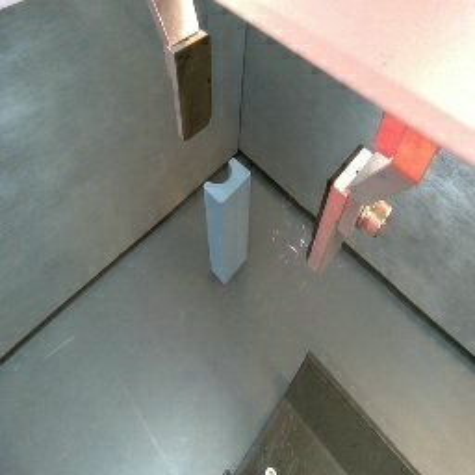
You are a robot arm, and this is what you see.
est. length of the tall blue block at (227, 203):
10 cm.
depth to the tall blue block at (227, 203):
25 cm.
